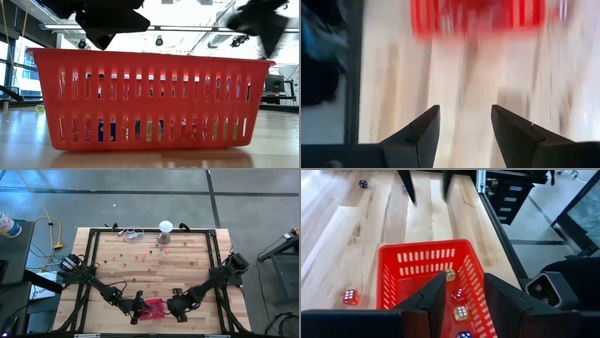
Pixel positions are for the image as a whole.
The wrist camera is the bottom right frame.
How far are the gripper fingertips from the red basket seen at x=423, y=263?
That's about 11.1 centimetres.
